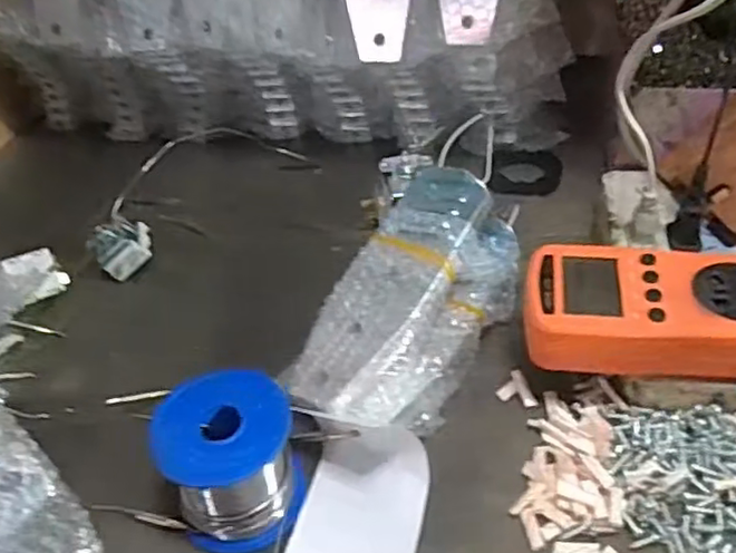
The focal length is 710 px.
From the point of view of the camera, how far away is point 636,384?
368 millimetres

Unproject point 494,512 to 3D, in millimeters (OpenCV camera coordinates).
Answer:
(61, 114, 342)

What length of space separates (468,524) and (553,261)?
5.61 inches

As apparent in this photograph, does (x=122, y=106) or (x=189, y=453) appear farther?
(x=122, y=106)

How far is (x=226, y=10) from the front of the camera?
1.610ft

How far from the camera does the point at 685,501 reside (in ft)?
1.107

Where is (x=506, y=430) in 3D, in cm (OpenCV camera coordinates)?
(7.4, 8.2, 37.7)

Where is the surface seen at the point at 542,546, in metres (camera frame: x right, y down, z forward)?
(0.081, 0.125, 0.328)

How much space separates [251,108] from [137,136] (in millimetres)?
106

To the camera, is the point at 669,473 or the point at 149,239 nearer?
the point at 669,473

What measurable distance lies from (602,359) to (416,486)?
11.0 cm

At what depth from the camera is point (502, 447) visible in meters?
0.370

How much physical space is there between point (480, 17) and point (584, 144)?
16.2 cm

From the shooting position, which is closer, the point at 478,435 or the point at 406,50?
the point at 478,435

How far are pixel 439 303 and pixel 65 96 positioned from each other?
1.395ft

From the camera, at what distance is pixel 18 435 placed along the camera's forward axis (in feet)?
1.076

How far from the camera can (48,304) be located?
472mm

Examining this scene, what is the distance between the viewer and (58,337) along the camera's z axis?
1.472ft

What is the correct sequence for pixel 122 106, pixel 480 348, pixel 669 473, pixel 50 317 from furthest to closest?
pixel 122 106 → pixel 50 317 → pixel 480 348 → pixel 669 473

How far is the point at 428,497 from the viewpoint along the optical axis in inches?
13.47

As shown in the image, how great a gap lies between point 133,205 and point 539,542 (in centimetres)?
37.6

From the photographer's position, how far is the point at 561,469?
0.350 metres

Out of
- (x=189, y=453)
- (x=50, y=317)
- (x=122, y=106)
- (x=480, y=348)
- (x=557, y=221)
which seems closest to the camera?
(x=189, y=453)
